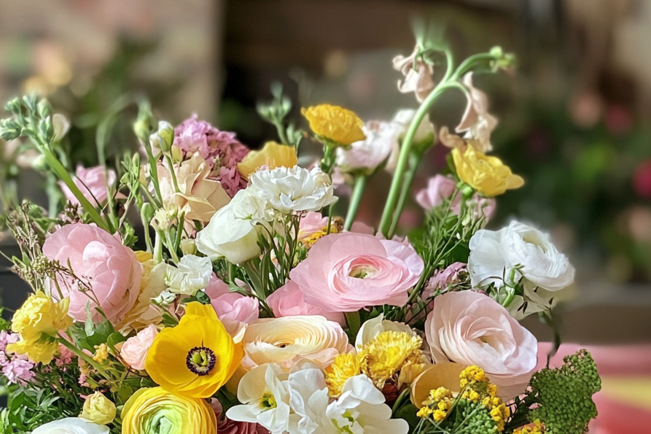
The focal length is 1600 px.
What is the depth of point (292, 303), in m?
1.077
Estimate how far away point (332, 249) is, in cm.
105.5
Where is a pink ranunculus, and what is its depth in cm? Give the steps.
Pixel: (357, 271)
Endpoints: (289, 276), (423, 267)
Span in pixels = √((423 − 289)² + (276 − 267)²) = 134 px
Physical span ≈ 8.8 cm
Distance = focal length × physical span / span in pixels = 1600 × 8.8 / 134 = 105.1 cm
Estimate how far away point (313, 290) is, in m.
1.049
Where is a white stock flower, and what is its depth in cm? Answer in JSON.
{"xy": [345, 424], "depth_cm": 102.4}
